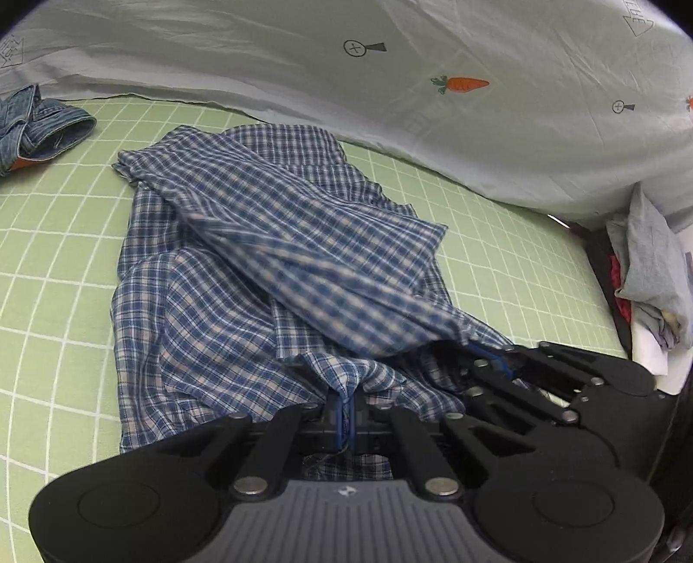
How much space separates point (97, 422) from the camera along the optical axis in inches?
5.90

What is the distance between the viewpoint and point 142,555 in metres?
0.035

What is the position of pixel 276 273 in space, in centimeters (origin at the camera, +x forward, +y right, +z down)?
(18.7, -4.2, -2.5)

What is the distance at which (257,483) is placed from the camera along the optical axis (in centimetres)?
6.2

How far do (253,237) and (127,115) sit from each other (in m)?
0.307

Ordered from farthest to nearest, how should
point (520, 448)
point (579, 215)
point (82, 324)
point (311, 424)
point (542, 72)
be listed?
point (579, 215) → point (542, 72) → point (82, 324) → point (311, 424) → point (520, 448)

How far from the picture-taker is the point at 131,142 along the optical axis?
0.257 metres

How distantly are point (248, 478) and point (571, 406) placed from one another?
0.152m

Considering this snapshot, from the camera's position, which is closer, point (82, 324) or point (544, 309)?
point (82, 324)

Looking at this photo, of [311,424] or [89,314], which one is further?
[89,314]

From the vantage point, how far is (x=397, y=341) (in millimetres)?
184

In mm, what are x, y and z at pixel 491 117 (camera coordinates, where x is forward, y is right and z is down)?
(360, 206, -282)

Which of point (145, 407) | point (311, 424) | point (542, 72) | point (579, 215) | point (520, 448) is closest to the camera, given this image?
point (520, 448)

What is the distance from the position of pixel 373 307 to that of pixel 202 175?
177 mm

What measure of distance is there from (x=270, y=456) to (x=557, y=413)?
0.135m

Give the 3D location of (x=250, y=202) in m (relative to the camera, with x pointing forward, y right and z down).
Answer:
(0.234, -0.075, -0.089)

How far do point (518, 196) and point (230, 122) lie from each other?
0.469 metres

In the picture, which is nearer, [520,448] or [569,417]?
[520,448]

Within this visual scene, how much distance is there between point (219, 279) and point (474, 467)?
0.183 meters

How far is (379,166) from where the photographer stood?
0.390 metres

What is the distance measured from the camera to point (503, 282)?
0.376m

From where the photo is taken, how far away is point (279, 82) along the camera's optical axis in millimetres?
336

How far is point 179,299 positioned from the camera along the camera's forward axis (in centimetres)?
18.0
